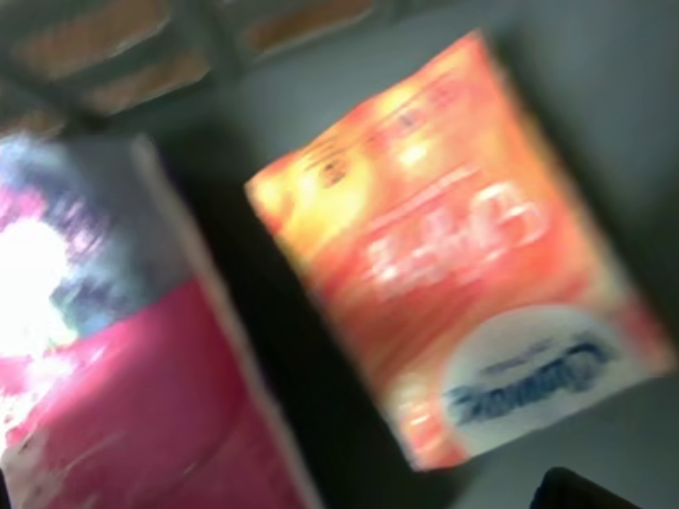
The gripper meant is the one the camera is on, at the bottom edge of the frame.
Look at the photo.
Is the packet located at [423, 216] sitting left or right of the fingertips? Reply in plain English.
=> Relative to my fingers, the packet located at [423, 216] is on my right.
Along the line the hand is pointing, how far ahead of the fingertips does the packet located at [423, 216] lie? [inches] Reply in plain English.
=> The along-axis distance from the fingertips to the packet located at [423, 216] works out to 1.2 in.
